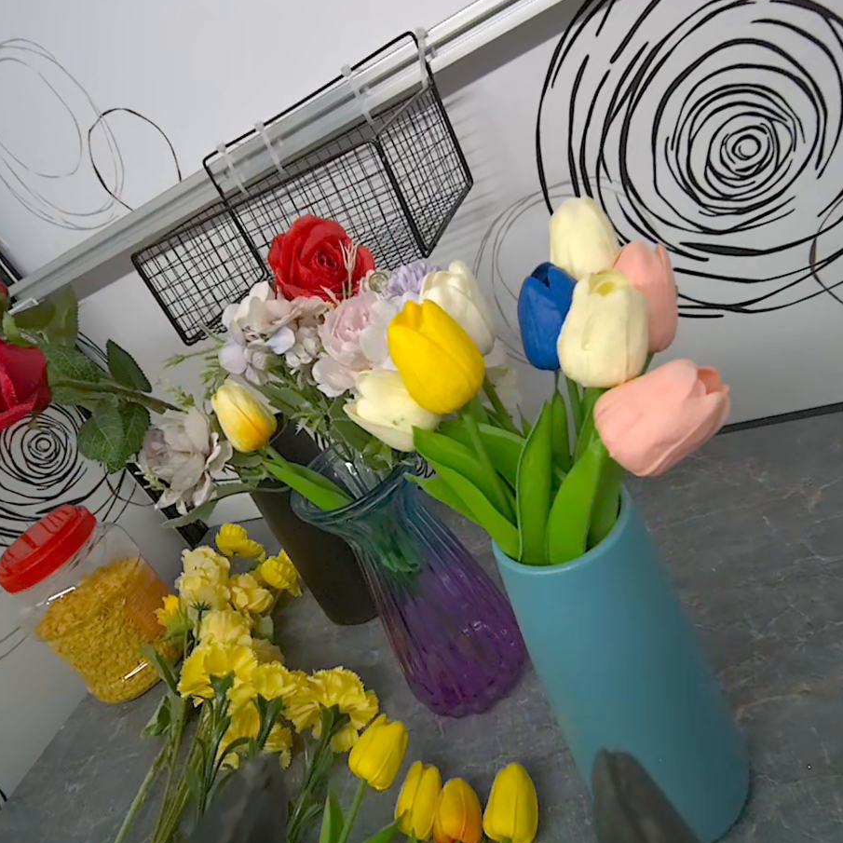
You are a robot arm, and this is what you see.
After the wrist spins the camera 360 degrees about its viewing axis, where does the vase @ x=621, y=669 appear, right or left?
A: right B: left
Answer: A
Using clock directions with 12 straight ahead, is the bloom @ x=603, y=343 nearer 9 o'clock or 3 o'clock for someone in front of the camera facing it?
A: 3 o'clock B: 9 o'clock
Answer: B
